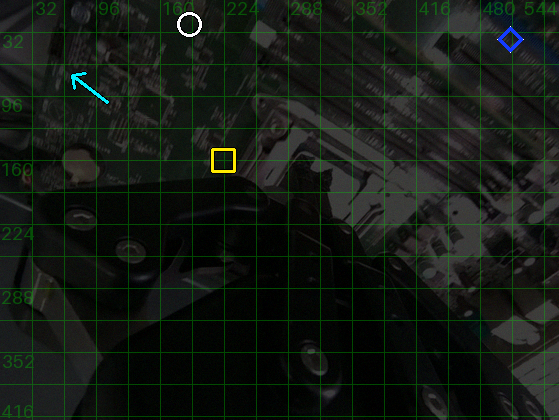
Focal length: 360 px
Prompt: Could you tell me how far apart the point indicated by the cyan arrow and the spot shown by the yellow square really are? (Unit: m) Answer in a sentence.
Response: I'd say 0.082 m.

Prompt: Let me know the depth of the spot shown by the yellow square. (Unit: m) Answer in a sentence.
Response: The camera is 0.191 m from the spot shown by the yellow square.

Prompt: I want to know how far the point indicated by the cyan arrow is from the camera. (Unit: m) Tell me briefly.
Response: 0.169 m or so.

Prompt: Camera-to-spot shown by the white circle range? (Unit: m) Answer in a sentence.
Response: The camera is 0.156 m from the spot shown by the white circle.

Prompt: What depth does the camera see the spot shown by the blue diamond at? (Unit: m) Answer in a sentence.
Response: It's about 0.156 m away.

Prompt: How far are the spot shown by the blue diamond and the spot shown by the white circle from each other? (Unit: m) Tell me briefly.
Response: ~0.141 m

